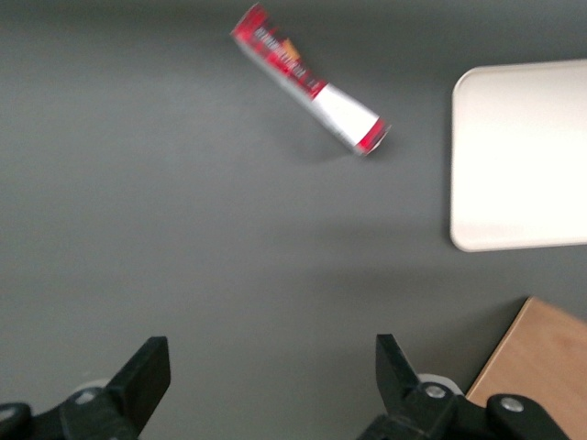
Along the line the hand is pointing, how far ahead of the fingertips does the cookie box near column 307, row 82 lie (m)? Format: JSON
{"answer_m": 0.278}

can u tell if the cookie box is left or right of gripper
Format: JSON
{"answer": "right"}

